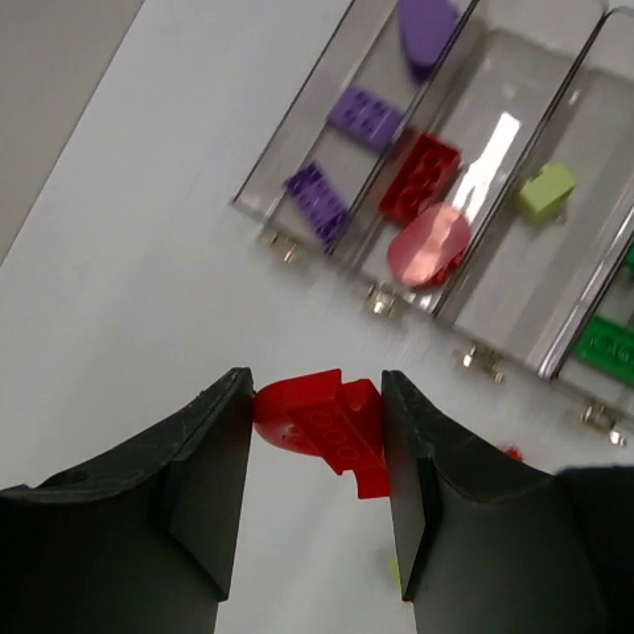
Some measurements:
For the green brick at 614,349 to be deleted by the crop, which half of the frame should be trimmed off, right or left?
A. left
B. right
B
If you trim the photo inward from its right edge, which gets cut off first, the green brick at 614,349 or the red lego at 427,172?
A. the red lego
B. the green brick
B
